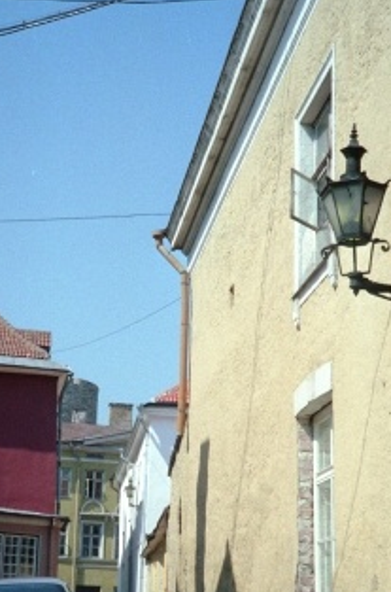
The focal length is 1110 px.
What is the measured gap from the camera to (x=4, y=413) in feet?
66.4

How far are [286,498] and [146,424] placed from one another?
16.9 m

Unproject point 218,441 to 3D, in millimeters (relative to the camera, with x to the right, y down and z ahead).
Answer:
(273, 1747, 13220)

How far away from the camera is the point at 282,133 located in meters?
10.4

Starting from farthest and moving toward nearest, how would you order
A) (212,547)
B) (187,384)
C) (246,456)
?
(187,384), (212,547), (246,456)

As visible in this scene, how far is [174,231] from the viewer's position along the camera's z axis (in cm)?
1644

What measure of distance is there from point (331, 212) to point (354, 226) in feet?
0.64

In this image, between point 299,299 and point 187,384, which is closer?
point 299,299

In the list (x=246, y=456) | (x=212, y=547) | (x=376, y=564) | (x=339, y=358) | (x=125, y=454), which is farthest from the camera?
(x=125, y=454)

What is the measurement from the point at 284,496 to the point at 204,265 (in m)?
6.02

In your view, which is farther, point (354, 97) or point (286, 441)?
point (286, 441)

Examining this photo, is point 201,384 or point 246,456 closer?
point 246,456

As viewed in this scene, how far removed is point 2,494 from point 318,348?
49.7 ft

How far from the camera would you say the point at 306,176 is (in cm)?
946

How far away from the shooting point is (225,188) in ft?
44.5

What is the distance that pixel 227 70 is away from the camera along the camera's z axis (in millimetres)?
11938

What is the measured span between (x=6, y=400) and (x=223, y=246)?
304 inches

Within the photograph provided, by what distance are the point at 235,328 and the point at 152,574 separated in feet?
49.1

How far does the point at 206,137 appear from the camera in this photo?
13440 mm

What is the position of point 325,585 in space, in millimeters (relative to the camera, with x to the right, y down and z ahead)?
(1006, 2224, 8420)

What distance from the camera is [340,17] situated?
840 centimetres

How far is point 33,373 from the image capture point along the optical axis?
1906 cm

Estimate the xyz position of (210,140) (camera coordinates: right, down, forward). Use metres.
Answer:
(0.18, -1.84, 13.35)
